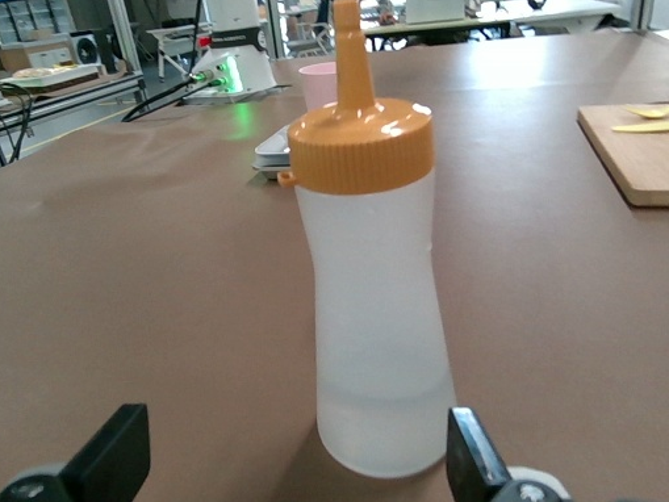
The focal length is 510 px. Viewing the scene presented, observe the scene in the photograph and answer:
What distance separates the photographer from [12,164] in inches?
32.49

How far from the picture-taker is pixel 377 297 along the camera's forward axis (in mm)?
187

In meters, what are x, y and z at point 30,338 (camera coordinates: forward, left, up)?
(0.363, 0.217, -0.062)

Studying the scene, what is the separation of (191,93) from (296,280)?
0.918 meters

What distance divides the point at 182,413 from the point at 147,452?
13.5 centimetres

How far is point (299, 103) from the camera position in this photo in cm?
104.6

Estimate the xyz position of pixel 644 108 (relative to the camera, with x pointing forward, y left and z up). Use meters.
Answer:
(0.663, -0.413, 0.190)

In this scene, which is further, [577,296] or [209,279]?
[209,279]

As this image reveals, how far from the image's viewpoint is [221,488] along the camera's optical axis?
0.775 feet

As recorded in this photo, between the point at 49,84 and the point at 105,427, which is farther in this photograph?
the point at 49,84

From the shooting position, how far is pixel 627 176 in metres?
0.472

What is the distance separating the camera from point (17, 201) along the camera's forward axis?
25.65 inches

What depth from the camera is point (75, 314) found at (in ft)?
1.268

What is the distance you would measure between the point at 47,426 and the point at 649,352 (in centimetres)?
33.8

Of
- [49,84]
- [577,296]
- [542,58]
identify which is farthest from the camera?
[49,84]

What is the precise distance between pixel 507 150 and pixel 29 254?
549 millimetres

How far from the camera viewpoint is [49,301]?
410 mm

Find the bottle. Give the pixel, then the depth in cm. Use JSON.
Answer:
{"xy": [372, 297], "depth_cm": 18.8}
